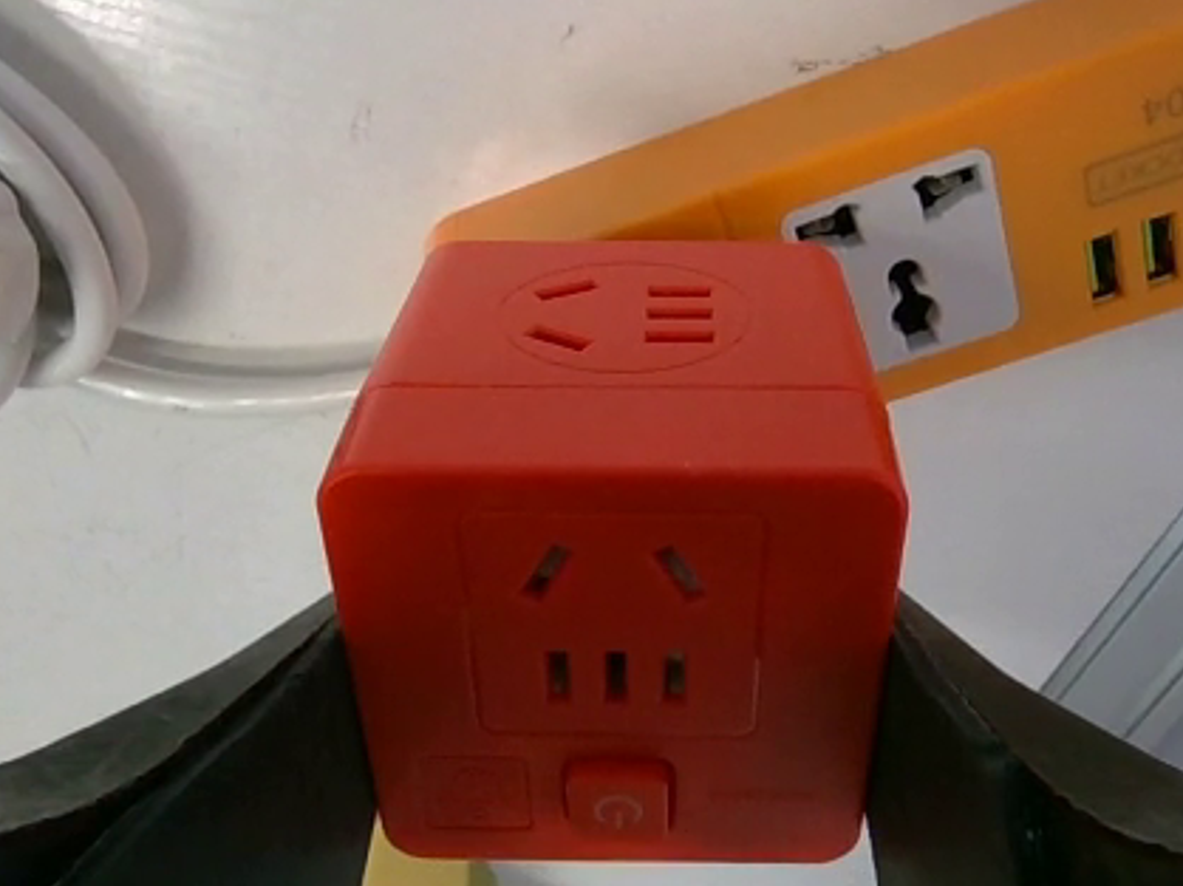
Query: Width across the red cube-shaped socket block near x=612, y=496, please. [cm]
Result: 5.7cm
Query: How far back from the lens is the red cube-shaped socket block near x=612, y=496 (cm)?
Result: 10.7cm
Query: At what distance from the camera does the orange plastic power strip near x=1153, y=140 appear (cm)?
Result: 17.1cm
